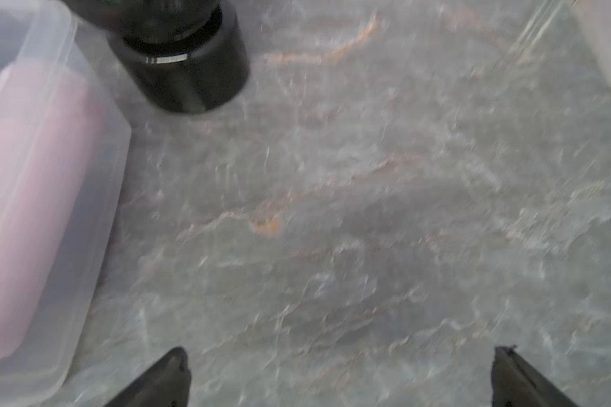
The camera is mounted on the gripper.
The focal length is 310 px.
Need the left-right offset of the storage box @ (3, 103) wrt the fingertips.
left 14.7 cm
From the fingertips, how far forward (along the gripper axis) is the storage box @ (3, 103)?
about 7.3 cm
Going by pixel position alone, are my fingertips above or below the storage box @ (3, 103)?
below
